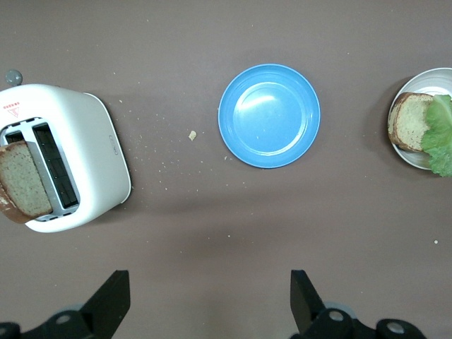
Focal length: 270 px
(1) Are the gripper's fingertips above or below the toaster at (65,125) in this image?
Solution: The gripper's fingertips appear below the toaster at (65,125) in the image.
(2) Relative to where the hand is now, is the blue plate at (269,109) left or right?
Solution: Right!
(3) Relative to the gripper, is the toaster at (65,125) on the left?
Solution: yes
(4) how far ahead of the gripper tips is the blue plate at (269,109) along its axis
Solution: It's 39.0 cm.
